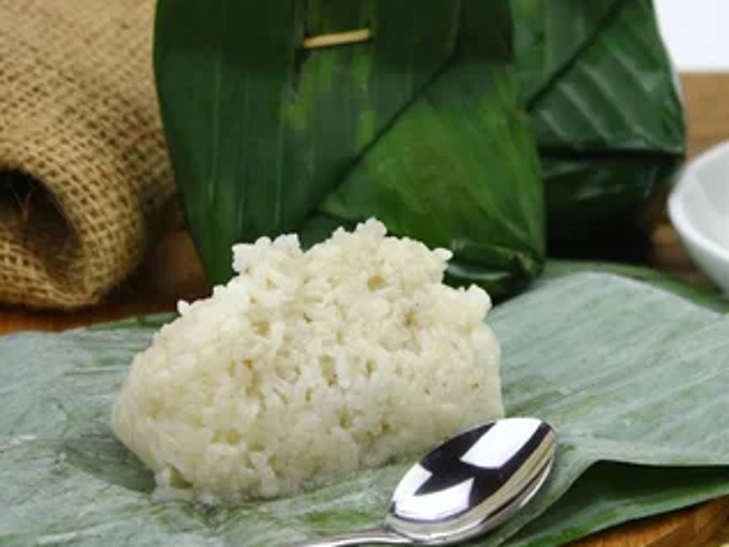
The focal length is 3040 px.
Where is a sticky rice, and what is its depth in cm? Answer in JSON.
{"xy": [311, 368], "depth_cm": 72.3}
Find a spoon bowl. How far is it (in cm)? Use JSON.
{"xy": [472, 481], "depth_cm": 70.3}
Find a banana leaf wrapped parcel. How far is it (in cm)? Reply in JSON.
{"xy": [348, 70], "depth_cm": 86.5}
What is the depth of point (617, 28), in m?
0.943
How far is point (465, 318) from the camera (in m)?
0.745
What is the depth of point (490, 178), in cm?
87.6
